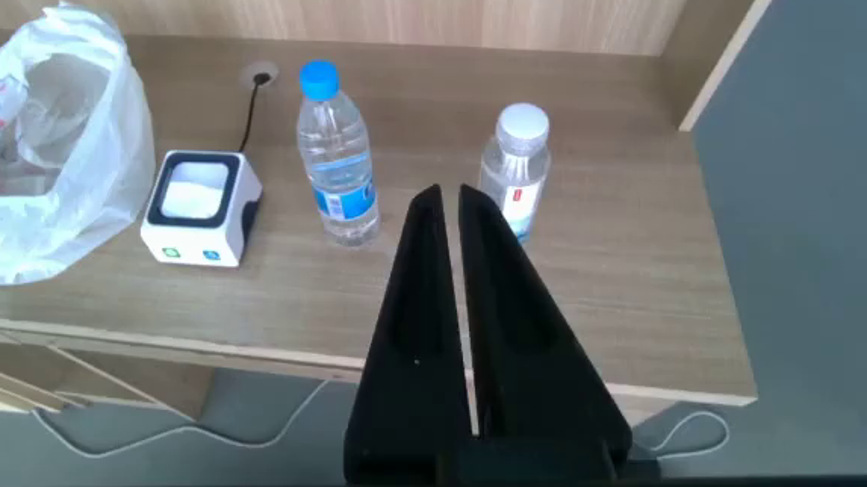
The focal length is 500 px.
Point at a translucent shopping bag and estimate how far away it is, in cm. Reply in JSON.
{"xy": [29, 147], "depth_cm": 63.2}
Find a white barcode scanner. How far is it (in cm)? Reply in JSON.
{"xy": [200, 209], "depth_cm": 53.3}
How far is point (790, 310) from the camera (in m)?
1.269
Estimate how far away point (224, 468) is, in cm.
108.8
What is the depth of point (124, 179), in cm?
58.2
